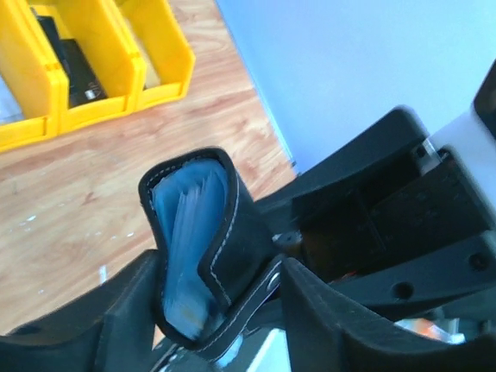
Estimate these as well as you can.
**the depth at the card holder near (217, 250), in inches? Return JSON.**
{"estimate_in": 5.1}

**Please estimate the real-world length of the card holder near (217, 250), taking its longest visible dimension. In inches, please. Return JSON.**
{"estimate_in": 3.0}

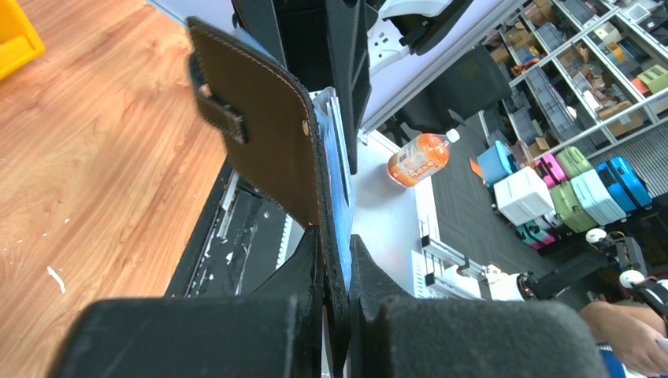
**the depth at the orange bottle, in inches? Return JSON.**
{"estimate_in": 34.7}

**Please estimate the real-world length of the orange bottle, taking its longest visible dimension. In inches, please. Return JSON.**
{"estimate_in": 8.2}

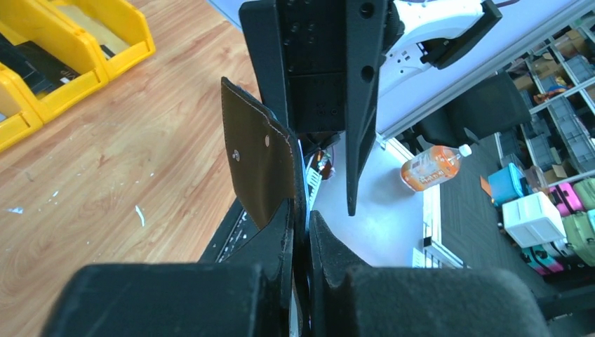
**the depth at the orange bottle, in inches? Return JSON.**
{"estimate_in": 34.1}

